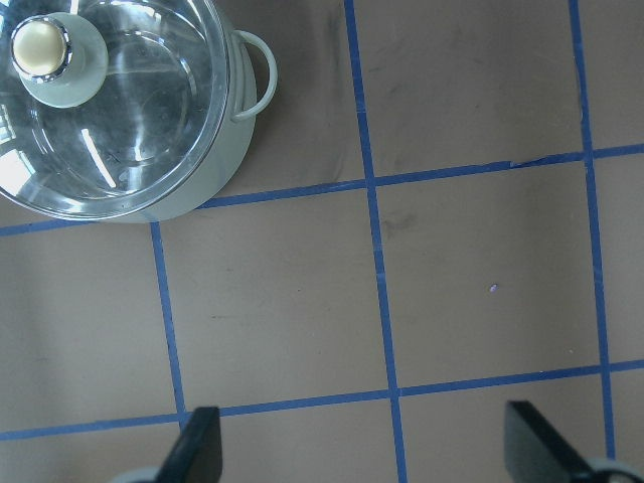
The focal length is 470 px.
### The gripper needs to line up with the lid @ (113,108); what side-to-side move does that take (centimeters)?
The TCP must translate sideways to align with the lid @ (113,108), by 20.5 centimeters left.

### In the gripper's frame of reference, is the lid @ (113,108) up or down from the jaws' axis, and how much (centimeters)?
In the gripper's frame, the vertical correction needed to align with the lid @ (113,108) is 15.5 centimeters up.

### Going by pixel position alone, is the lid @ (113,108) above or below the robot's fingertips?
In the picture, the lid @ (113,108) is above the robot's fingertips.

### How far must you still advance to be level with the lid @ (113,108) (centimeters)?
The gripper's remaining advance to be level with the lid @ (113,108) is 27.8 centimeters.

